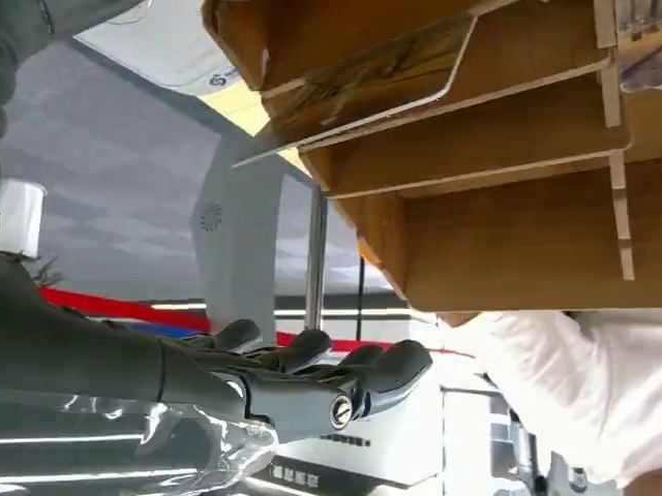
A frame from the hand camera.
**Estimate the camera's range to the box at (499,223). I need it in centimeters.**
Around 22 cm.

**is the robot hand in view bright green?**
no, it's dark grey/black

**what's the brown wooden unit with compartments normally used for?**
storing or displaying items

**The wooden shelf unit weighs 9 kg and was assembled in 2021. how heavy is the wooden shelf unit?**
The wooden shelf unit weighs 9 kg.

**How far from the camera would you say point (573,291) is? I need it in centimeters.**
Its depth is about 20 cm.

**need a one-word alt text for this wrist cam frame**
Robotics

